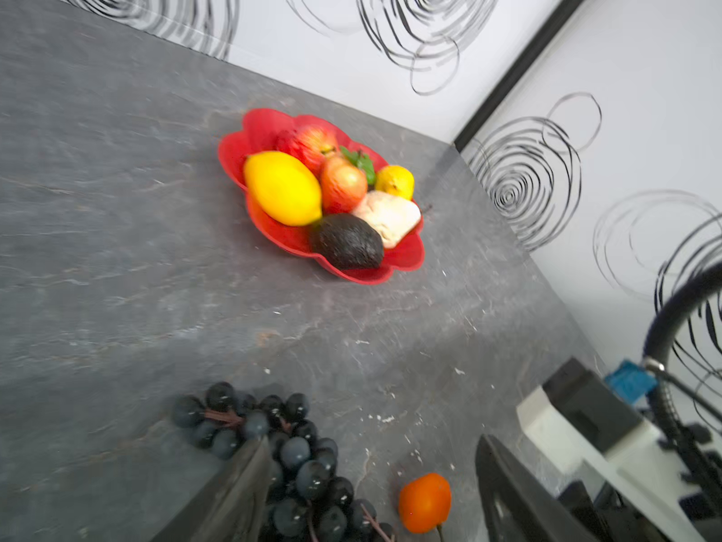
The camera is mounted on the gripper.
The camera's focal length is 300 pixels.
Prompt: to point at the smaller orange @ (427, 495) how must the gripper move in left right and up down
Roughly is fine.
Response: Right 41 mm, down 153 mm.

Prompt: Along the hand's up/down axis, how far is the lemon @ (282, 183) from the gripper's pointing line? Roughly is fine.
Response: Up 29 mm.

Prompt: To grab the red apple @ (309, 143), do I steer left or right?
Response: Left.

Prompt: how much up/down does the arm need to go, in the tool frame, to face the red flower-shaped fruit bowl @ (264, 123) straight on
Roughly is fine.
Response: Up 78 mm.

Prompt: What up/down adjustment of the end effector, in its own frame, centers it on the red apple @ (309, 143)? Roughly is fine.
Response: Up 59 mm.

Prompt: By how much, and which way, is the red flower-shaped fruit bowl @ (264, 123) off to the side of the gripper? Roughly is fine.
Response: Left 125 mm.

